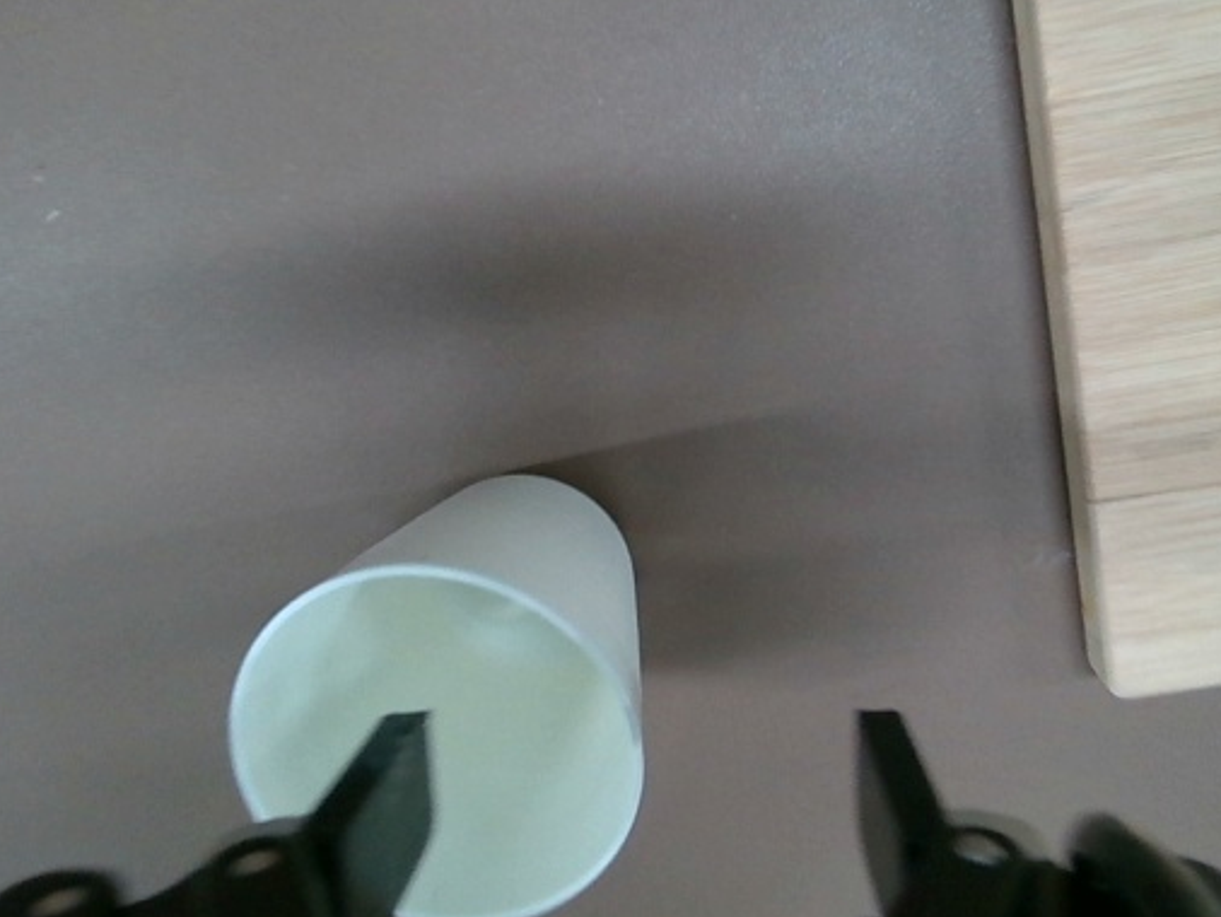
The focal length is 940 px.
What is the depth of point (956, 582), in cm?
24.5
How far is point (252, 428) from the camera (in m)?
0.241
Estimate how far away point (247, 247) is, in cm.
23.0
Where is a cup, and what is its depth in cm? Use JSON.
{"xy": [488, 616], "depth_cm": 25.0}
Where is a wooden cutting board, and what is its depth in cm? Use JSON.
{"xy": [1212, 73], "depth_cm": 20.0}
